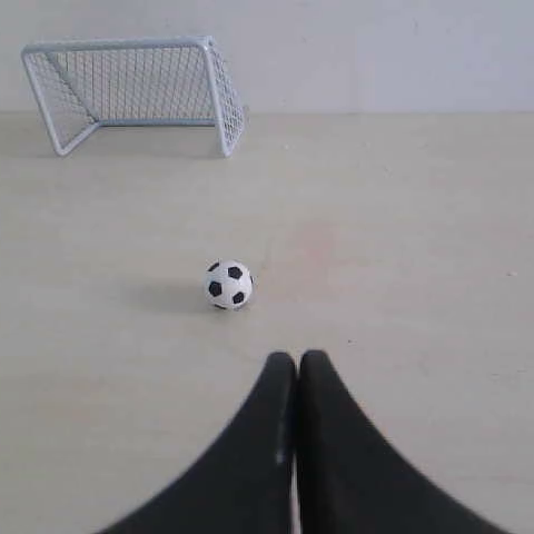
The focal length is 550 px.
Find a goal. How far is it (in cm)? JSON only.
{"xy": [144, 82], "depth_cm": 66.7}
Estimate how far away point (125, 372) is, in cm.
36.2
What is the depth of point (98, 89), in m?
0.681
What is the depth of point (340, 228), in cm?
47.4
